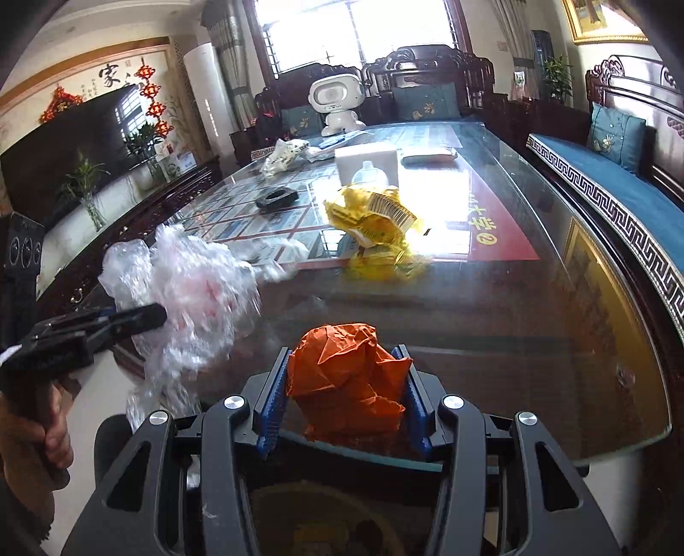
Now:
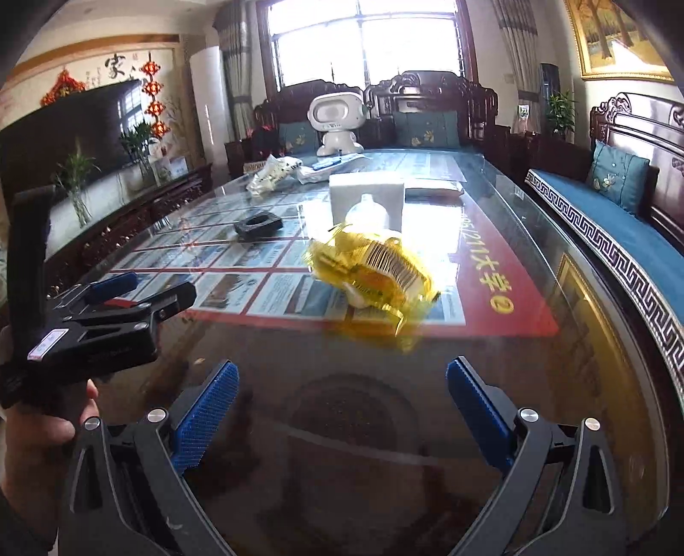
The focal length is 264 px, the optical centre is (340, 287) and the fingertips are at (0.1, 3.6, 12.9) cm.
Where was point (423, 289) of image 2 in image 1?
[414, 226]
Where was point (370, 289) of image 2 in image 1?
[375, 233]
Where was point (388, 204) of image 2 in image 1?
[386, 168]
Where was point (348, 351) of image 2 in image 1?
[361, 277]
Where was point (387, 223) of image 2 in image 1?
[386, 182]
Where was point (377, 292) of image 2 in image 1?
[381, 233]
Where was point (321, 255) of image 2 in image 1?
[333, 210]
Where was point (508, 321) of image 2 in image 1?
[491, 250]
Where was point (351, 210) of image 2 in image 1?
[355, 175]
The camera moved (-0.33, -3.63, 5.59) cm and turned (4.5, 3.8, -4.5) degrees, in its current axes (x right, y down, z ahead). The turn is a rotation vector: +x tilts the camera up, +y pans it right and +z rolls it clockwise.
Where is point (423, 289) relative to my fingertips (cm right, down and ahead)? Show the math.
Match in image 1: (414, 226)
Lens distortion: too large to triangulate
Depth: about 19.6 cm
Right of the camera: about 6.4 cm
Down from the camera: about 0.2 cm
From the fingertips = (right, down, depth) - fingertips = (6.4, 0.2, 19.6) - (0.1, 3.6, 12.9) = (6.3, -3.4, 6.7) cm
Is that point where the fingertips would close? no
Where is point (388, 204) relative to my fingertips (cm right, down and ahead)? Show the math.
Match in image 1: (386, 168)
Lens distortion: too large to triangulate
Depth: about 27.5 cm
Right of the camera: about 5.3 cm
Down from the camera: about -9.0 cm
From the fingertips = (right, down, depth) - fingertips = (5.3, -9.0, 27.5) - (0.1, 3.6, 12.9) = (5.2, -12.6, 14.6) cm
Is that point where the fingertips would close? no
